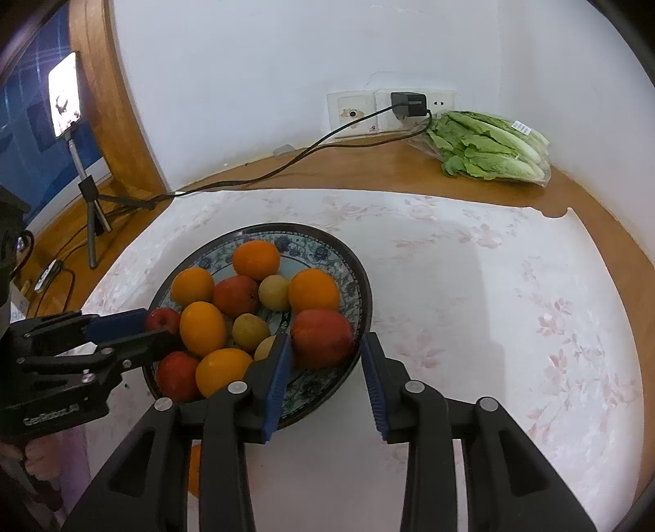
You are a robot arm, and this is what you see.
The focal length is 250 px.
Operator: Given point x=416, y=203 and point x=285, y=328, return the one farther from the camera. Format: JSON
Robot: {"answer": "point x=416, y=203"}
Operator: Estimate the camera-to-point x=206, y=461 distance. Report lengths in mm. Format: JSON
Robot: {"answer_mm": 45}
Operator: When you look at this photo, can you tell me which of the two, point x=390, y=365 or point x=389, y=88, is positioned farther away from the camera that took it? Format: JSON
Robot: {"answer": "point x=389, y=88"}
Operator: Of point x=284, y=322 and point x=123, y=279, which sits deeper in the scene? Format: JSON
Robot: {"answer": "point x=123, y=279"}
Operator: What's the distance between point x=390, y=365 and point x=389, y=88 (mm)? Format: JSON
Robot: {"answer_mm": 474}
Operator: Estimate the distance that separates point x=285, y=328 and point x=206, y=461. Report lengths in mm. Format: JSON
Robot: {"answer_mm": 118}
